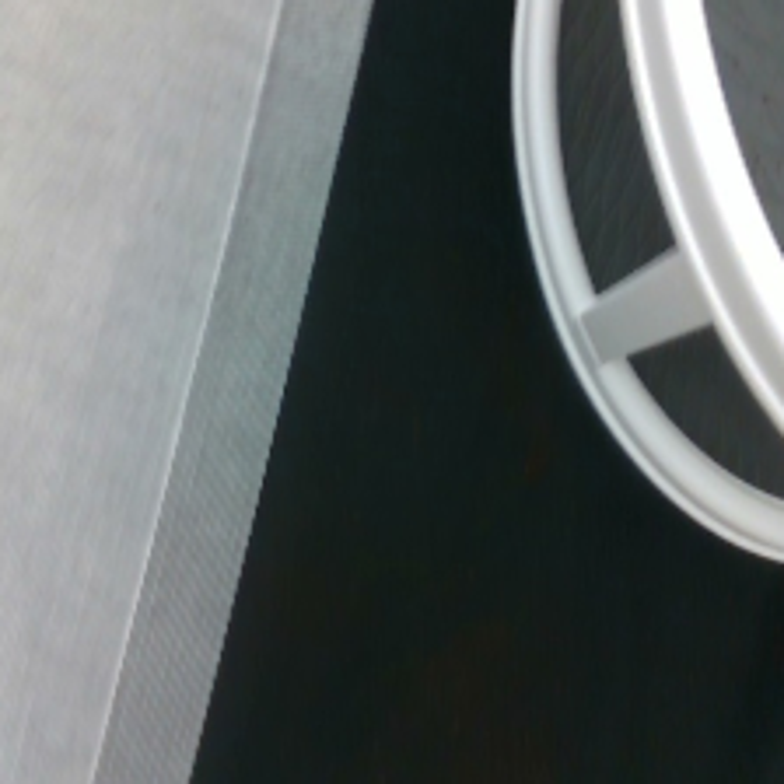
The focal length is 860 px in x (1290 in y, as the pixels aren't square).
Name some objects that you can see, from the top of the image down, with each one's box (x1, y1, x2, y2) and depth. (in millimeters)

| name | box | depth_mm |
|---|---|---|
| white plastic ring | [514, 0, 784, 560] | 249 |
| gray fabric mat | [0, 0, 368, 784] | 417 |

